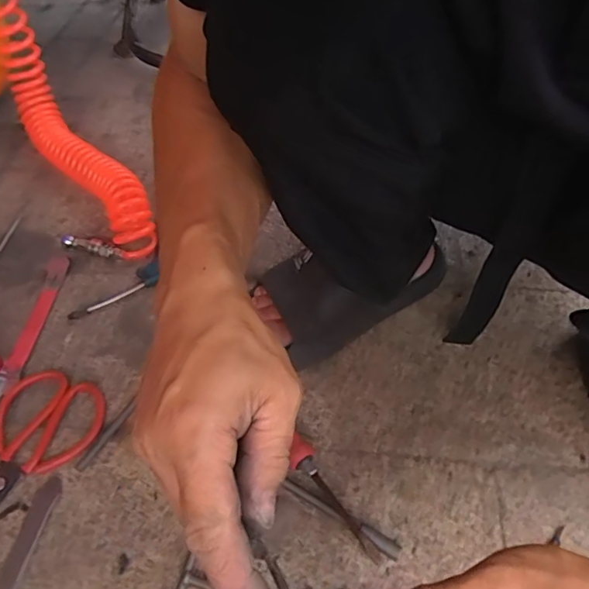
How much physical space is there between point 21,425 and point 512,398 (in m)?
0.48

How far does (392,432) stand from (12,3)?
734 millimetres

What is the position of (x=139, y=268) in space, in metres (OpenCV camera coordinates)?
(-0.190, -0.033, 0.637)

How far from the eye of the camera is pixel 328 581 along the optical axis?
438 mm

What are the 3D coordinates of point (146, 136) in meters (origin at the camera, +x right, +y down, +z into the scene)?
(-0.236, -0.253, 0.818)

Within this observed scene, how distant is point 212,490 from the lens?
0.21 meters

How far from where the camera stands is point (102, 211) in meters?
0.70

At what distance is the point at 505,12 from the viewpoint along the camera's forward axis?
0.21 meters

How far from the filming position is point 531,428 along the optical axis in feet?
1.67

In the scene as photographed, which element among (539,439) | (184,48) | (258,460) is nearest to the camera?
(258,460)

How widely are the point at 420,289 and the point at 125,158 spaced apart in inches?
19.33

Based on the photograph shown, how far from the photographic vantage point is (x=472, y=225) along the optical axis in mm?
465

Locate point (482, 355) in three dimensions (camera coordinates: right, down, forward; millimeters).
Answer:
(194, 62, 561)

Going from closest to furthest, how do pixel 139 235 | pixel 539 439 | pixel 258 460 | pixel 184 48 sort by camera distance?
1. pixel 258 460
2. pixel 184 48
3. pixel 539 439
4. pixel 139 235

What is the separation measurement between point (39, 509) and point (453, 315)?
45.0 cm

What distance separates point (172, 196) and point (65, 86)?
74.6 cm

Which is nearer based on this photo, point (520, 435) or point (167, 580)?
point (167, 580)

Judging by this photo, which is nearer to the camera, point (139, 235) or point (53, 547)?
point (53, 547)

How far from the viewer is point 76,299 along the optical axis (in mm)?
617

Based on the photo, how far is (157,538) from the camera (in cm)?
46.0

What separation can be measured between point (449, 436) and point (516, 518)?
0.269 feet

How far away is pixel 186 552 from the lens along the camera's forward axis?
1.488ft

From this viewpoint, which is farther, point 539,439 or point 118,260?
point 118,260
